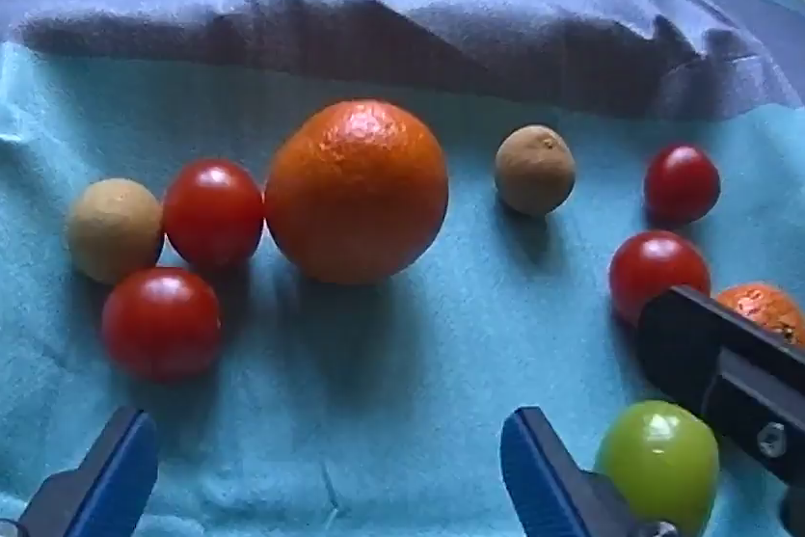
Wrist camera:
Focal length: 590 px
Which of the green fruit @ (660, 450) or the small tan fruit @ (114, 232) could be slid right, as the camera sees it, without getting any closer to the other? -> the green fruit
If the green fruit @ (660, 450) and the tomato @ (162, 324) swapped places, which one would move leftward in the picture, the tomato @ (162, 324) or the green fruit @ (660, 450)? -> the green fruit
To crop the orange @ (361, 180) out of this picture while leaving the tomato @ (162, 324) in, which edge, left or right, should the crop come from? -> right
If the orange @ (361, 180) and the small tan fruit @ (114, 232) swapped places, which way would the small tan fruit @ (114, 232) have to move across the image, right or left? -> right
